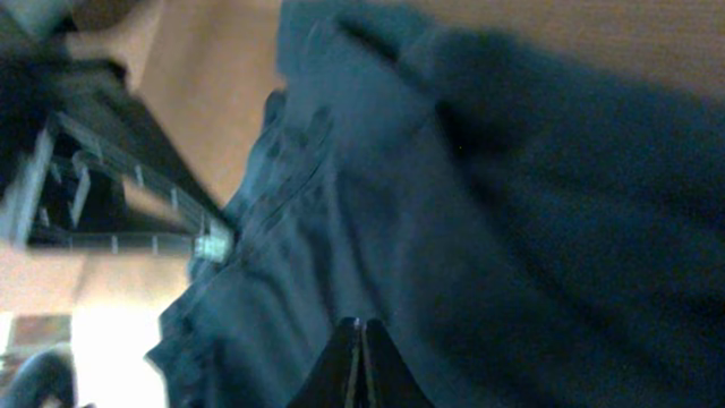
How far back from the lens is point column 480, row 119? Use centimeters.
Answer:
16.0 centimeters
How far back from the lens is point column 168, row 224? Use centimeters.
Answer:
16.5 centimeters
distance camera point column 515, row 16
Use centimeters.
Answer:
16.9 centimeters
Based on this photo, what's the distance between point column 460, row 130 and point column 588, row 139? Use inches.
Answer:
2.0 inches
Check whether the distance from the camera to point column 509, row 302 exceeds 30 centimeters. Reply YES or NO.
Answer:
NO
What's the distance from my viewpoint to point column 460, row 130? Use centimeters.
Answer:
16.4 centimeters
